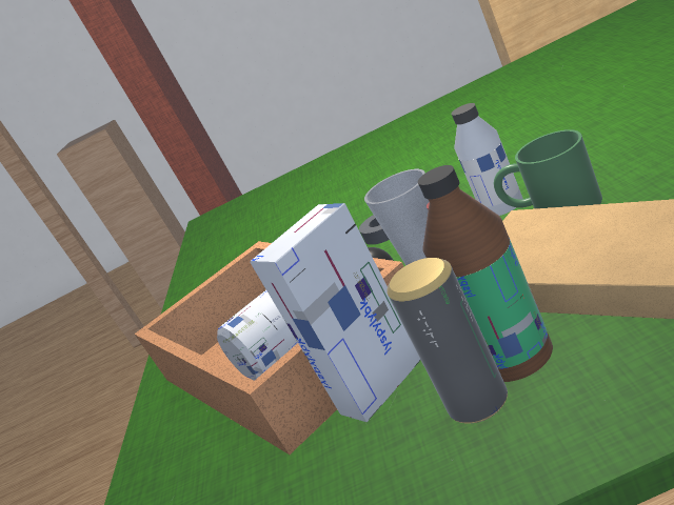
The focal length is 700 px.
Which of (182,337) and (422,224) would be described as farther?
(182,337)

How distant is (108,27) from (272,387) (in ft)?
5.381

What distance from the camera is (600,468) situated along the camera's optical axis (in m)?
0.469

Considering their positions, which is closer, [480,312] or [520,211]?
[480,312]

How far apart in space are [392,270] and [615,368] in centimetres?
23.3

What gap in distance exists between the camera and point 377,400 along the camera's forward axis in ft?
2.086

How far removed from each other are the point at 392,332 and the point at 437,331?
128 millimetres

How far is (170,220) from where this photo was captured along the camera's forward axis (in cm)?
287.0

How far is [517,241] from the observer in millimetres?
711

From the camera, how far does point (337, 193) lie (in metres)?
1.209

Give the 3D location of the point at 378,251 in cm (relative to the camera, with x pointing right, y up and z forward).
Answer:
(4.8, 0.1, 80.4)

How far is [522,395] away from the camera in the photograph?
56.6 centimetres

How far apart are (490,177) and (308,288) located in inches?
13.75

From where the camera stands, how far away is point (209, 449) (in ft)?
2.323

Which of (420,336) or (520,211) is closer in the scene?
(420,336)

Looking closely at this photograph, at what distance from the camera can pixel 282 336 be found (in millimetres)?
746

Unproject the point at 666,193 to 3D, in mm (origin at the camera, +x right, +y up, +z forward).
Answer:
(348, 63, 728)

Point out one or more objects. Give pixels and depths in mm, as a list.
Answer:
- box (338, 309): 604 mm
- bottle (482, 158): 826 mm
- can (448, 339): 524 mm
